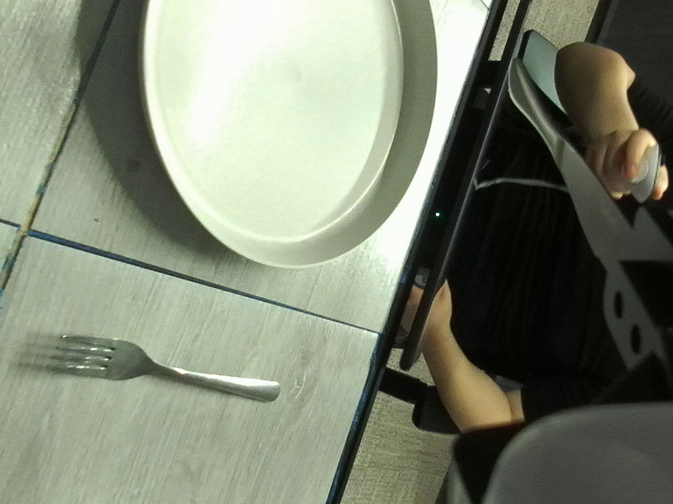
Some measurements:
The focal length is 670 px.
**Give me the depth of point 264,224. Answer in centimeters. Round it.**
46 cm

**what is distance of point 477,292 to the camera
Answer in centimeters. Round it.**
105 cm

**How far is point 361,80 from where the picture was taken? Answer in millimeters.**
502 mm

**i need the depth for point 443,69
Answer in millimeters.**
572 mm

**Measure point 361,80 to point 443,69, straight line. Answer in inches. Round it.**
4 in

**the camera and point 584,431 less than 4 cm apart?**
No

